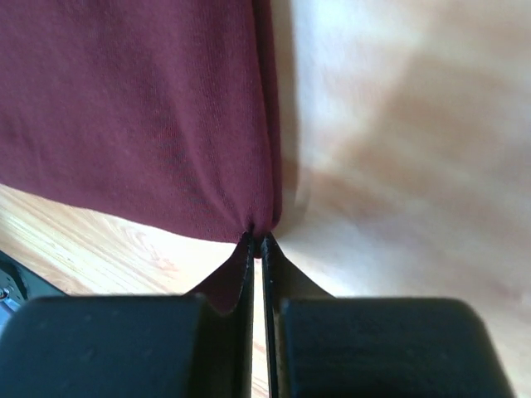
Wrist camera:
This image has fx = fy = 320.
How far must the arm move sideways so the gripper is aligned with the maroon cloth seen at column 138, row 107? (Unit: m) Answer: left by 0.052
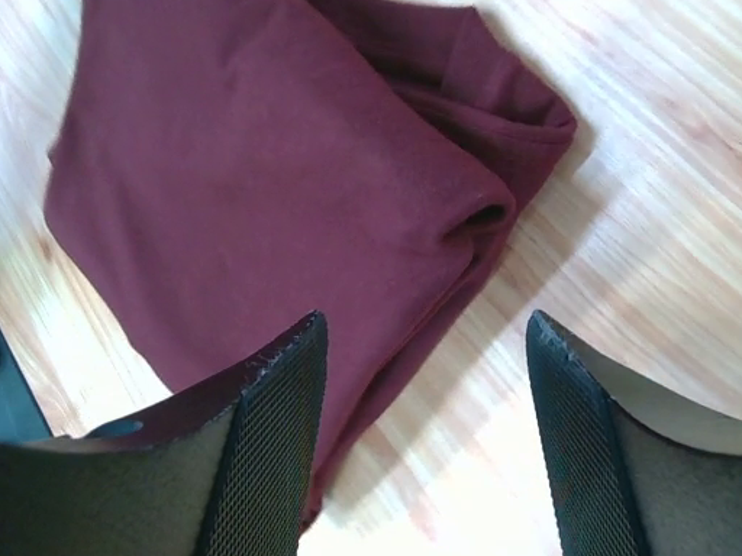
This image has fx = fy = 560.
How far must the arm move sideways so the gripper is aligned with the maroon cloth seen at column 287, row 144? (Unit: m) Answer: left by 0.048
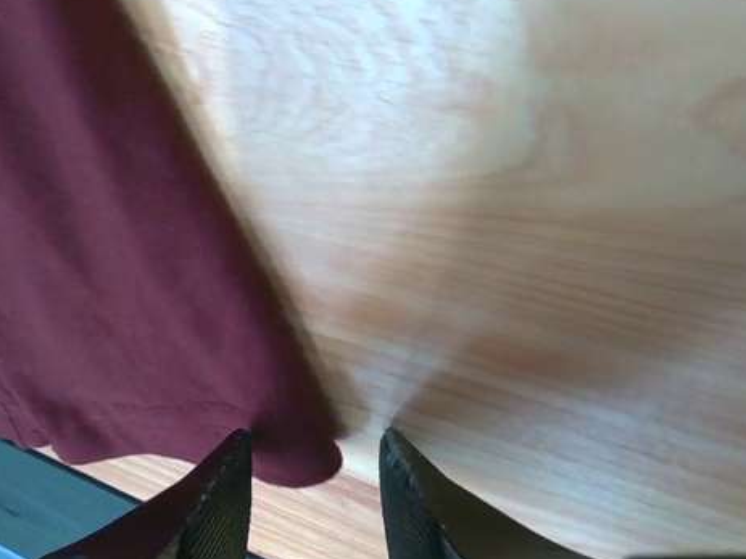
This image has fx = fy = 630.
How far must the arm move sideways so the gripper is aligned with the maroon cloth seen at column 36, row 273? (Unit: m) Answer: left by 0.070
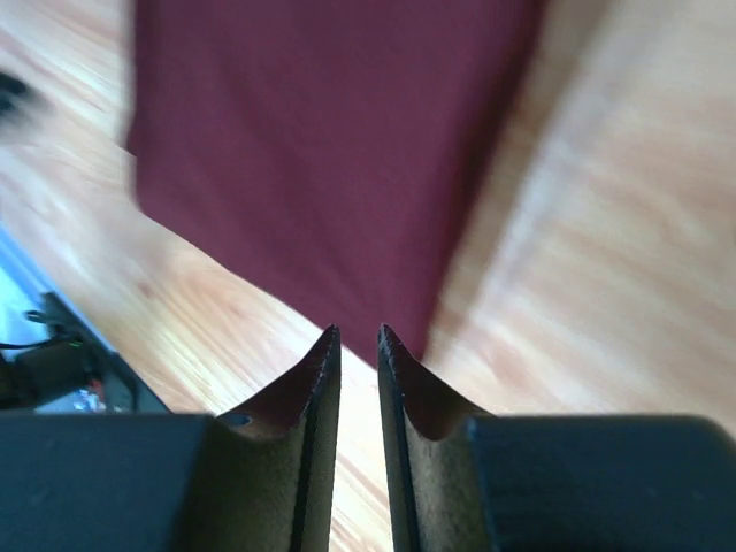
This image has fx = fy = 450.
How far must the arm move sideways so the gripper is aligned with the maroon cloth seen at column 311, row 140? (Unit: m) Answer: left by 0.026
